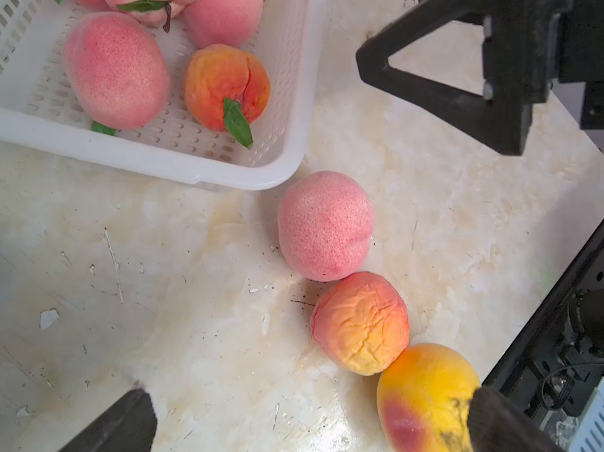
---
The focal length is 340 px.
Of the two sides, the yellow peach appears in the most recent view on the right.
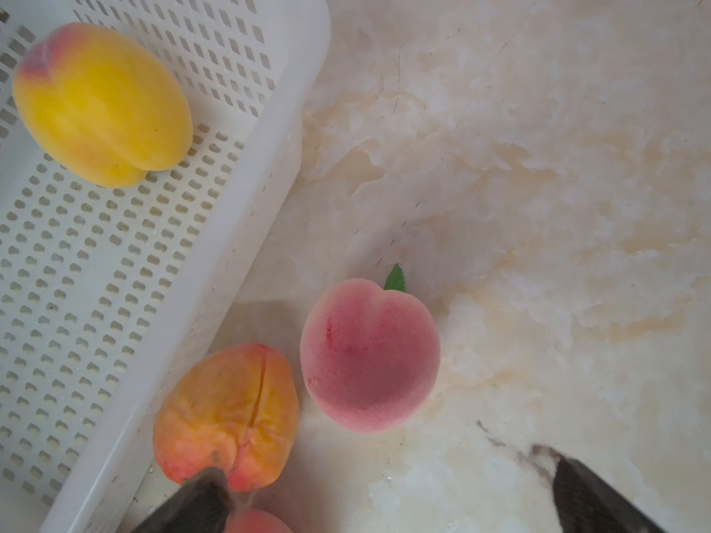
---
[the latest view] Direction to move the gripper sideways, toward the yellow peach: left.
